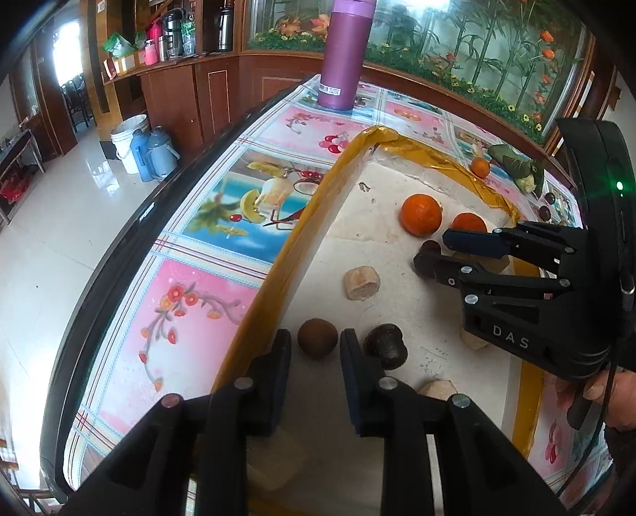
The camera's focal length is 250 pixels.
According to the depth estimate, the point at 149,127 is 1086 mm from the camera.
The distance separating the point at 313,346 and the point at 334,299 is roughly 39 mm.
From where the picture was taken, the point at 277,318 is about 128 mm away.
